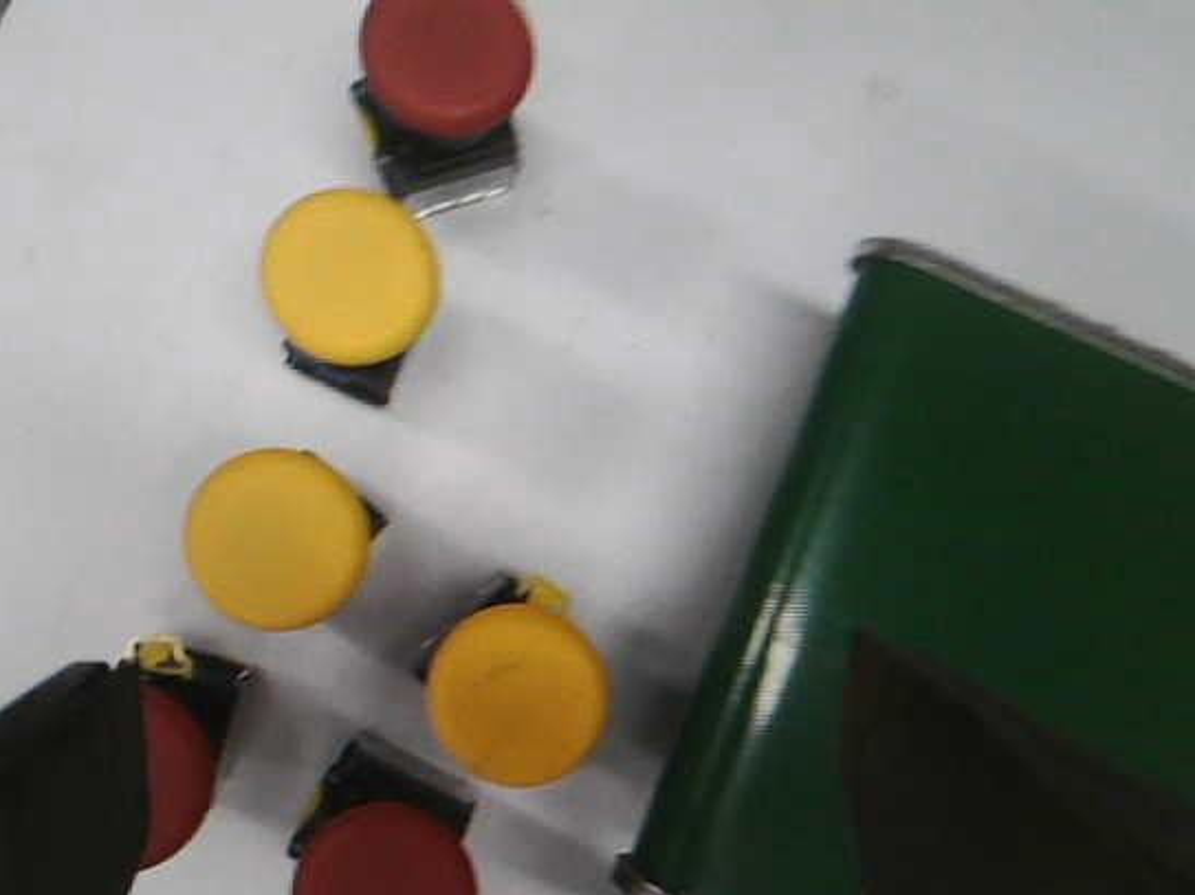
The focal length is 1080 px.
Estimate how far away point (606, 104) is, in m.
0.313
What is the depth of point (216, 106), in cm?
30.4
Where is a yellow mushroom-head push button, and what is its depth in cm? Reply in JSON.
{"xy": [282, 528], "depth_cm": 22.4}
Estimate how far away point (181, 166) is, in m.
0.302
